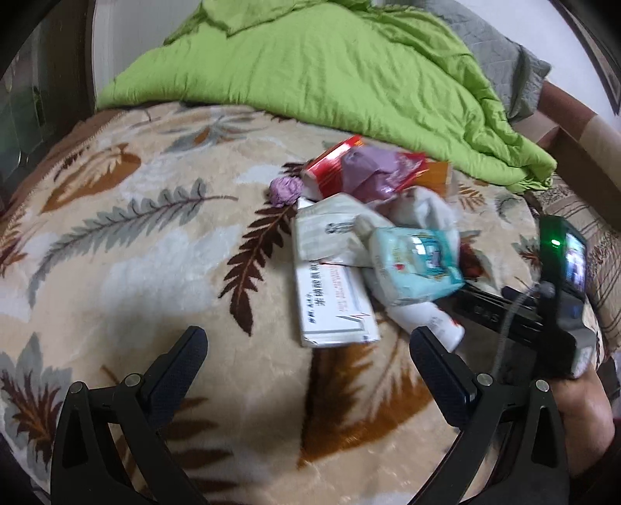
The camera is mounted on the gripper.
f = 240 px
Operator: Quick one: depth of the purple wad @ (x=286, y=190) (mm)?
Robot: 224 millimetres
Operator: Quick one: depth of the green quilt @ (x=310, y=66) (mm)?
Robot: 360 millimetres
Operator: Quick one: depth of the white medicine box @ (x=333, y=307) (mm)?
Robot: 155 millimetres
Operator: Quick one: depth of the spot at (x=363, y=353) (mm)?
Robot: 152 millimetres
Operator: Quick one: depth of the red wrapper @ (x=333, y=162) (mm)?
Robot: 219 millimetres
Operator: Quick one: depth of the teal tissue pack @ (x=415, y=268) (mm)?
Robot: 154 millimetres
